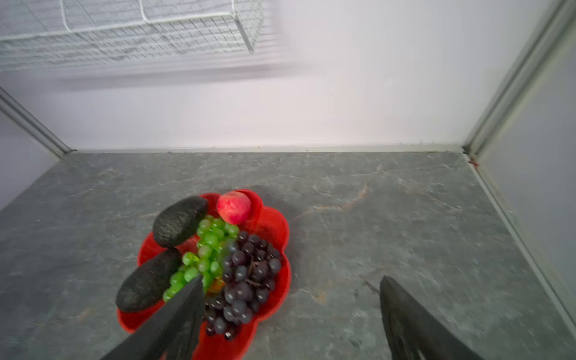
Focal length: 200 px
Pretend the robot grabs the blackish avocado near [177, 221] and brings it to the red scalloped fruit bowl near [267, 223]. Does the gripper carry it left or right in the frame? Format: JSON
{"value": "right"}

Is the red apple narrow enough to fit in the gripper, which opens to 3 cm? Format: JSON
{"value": false}

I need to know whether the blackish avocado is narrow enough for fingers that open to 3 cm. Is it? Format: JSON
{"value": false}

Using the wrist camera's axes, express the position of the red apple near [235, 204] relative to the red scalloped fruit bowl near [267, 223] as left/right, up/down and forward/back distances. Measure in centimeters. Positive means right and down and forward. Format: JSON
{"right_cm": -5, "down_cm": -3, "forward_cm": -1}

